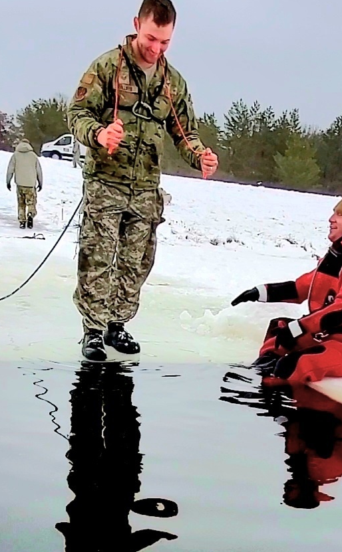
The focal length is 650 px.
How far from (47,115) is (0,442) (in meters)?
37.4

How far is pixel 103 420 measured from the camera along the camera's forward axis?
8.28 feet

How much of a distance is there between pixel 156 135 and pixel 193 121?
0.37m

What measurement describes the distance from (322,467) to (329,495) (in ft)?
0.78

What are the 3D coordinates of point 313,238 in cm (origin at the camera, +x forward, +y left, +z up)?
(1474, -319, 82)

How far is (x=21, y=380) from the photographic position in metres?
3.00

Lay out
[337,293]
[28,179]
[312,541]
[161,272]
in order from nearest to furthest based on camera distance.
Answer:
[312,541]
[337,293]
[161,272]
[28,179]

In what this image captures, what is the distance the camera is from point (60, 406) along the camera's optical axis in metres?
2.67

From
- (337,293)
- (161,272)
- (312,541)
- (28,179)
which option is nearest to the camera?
(312,541)

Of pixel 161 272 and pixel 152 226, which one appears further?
pixel 161 272

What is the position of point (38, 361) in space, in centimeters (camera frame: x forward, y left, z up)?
(339, 70, -45)

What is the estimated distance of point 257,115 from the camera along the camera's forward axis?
4037 cm

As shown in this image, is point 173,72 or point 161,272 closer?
point 173,72

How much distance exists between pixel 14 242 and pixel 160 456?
6402mm

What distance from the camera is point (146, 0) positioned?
3.49 metres

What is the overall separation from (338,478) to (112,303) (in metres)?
2.03

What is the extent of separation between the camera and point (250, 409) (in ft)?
9.36

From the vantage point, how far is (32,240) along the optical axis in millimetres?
9560

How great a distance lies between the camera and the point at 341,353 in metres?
3.41

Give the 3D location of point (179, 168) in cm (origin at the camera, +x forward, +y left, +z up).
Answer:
(3383, -45, 549)

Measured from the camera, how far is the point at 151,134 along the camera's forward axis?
377cm

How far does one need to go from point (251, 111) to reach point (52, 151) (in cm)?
1647

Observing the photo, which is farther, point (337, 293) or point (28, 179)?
point (28, 179)
